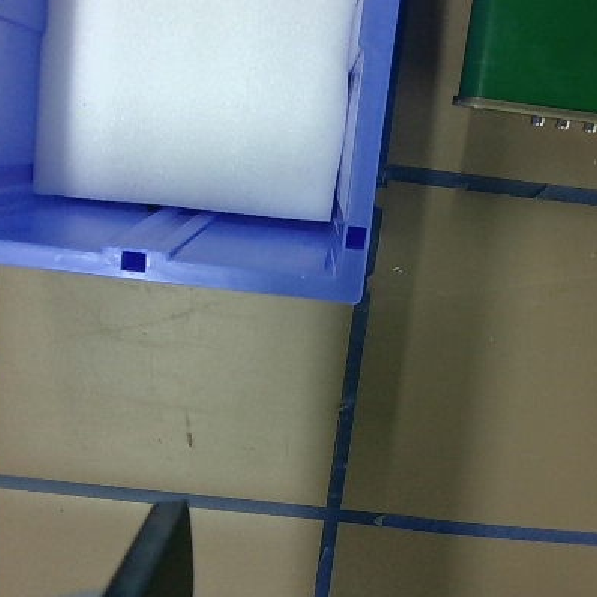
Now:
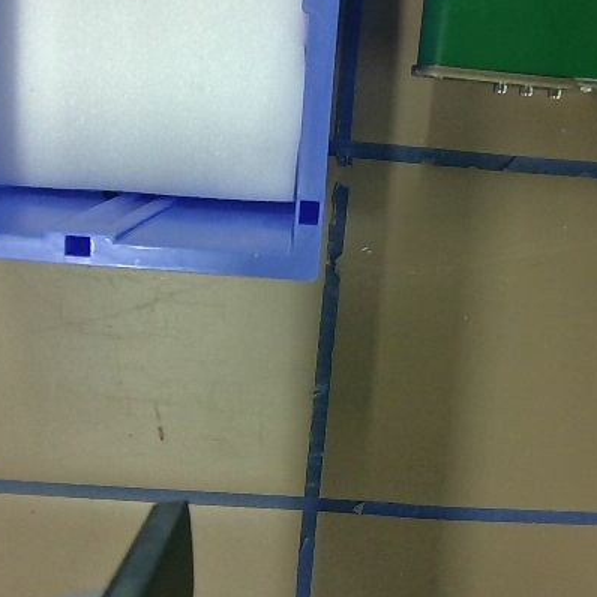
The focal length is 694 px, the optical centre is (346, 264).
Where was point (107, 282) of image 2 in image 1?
[145, 291]
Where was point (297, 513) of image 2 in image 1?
[319, 523]
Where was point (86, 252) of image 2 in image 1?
[141, 268]
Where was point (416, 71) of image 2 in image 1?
[457, 101]
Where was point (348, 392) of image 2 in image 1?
[374, 407]
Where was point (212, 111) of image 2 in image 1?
[256, 132]
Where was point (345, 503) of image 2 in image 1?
[366, 515]
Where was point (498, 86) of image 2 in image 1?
[536, 119]
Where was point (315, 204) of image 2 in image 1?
[363, 230]
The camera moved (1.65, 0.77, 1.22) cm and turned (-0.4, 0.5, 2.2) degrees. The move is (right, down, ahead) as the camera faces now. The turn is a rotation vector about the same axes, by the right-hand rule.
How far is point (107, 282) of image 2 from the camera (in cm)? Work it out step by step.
Match in image 1: (145, 291)
Lens distortion: small
Without the rotation = (145, 291) rotated by (0.4, -0.5, -2.2) degrees = (140, 294)
Parallax in x = 140 - 107 = 33 px
Pixels from centre = 140 - 346 = -206 px
Depth = (focal length * move right - pixels from centre * move ahead) / parallax = (694 * 1.65 - (-206) * 1.22) / 33 = (1145.1 - (-251.32)) / 33 = 1396.42 / 33 = 42.3 cm
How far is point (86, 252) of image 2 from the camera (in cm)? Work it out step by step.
Match in image 1: (141, 268)
Lens distortion: small
Without the rotation = (141, 268) rotated by (0.4, -0.5, -2.2) degrees = (135, 271)
Parallax in x = 135 - 86 = 49 px
Pixels from centre = 135 - 346 = -211 px
Depth = (focal length * move right - pixels from centre * move ahead) / parallax = (694 * 1.65 - (-211) * 1.22) / 49 = (1145.1 - (-257.42)) / 49 = 1402.52 / 49 = 28.6 cm
